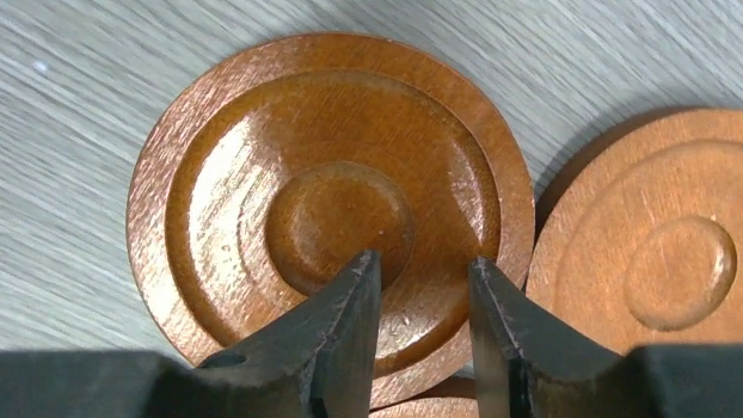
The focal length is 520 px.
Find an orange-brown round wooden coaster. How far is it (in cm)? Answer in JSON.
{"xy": [332, 151], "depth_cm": 13.5}
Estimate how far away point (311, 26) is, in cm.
13.4
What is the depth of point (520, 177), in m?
0.141
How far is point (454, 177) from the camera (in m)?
0.141
